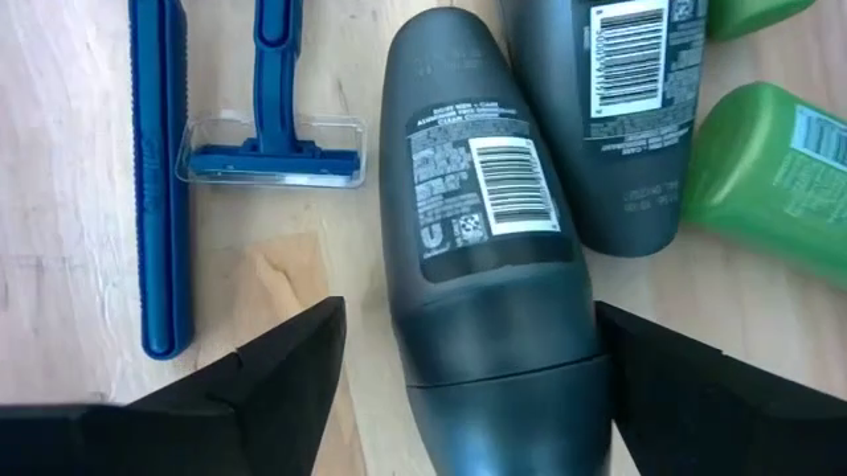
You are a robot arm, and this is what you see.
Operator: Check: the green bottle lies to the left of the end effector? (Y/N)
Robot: N
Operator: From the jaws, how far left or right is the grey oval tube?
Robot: Right by 0.2 cm
